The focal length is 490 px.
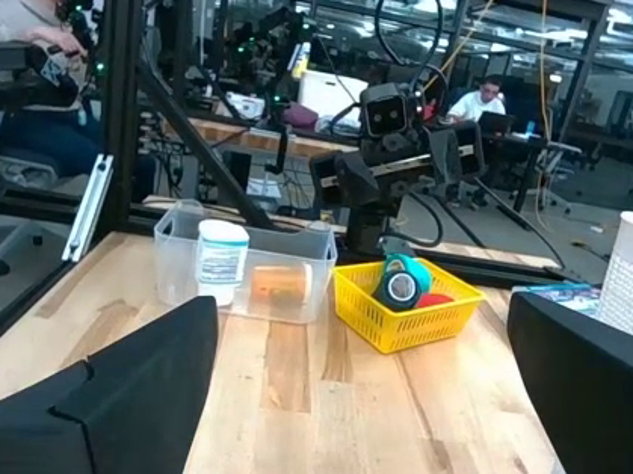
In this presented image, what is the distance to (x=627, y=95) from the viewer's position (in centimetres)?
433.7

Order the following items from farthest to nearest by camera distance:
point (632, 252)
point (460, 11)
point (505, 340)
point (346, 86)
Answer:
1. point (460, 11)
2. point (346, 86)
3. point (505, 340)
4. point (632, 252)

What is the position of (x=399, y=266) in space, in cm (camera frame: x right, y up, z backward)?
(9.6, -3.4, -56.9)

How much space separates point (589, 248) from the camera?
3.685 m

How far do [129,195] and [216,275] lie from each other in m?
0.240

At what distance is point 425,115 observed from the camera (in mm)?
576

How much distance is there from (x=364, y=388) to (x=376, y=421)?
4.3 cm

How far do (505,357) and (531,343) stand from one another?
496 mm

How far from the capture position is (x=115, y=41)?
1.970 feet

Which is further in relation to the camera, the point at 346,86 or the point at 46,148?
the point at 46,148

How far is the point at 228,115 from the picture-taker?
178.2 centimetres

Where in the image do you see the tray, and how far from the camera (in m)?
[411,316], 0.497 m

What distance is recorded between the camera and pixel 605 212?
4585mm

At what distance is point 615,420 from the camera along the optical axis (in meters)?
0.073

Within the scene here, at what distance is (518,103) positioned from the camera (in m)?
4.352

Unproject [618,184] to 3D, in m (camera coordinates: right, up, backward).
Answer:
(2.799, 0.482, -4.465)

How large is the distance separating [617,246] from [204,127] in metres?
1.445

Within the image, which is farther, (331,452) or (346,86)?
(346,86)
